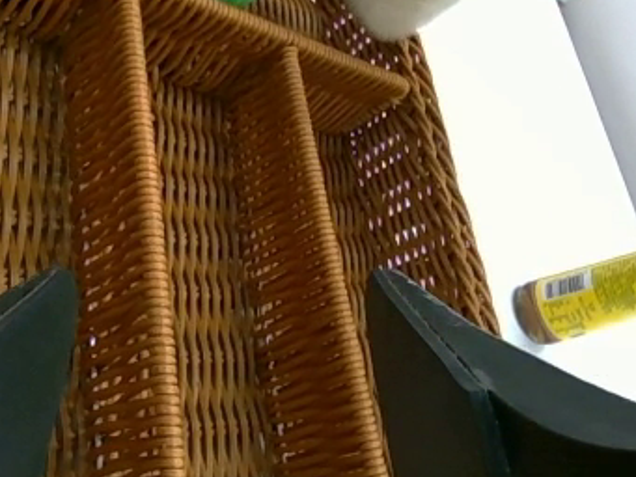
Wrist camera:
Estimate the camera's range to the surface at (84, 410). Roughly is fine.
24 centimetres
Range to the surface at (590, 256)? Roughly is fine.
64 centimetres
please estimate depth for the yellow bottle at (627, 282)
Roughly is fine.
46 centimetres
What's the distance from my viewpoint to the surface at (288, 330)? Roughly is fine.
30 centimetres
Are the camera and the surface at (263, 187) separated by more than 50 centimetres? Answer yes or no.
No
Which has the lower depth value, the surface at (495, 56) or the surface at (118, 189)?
The surface at (118, 189)
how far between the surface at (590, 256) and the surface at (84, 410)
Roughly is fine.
50 centimetres
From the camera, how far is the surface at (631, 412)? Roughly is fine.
8 centimetres
